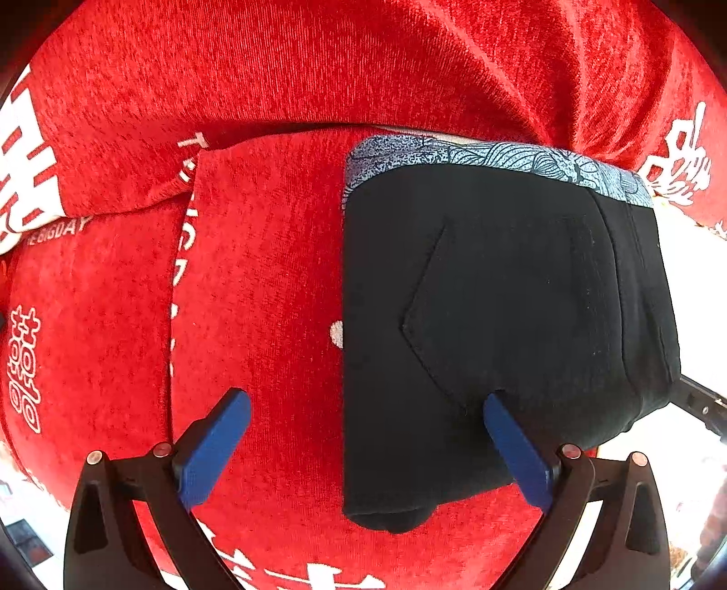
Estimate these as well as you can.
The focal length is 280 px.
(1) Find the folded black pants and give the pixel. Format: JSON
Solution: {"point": [491, 318]}
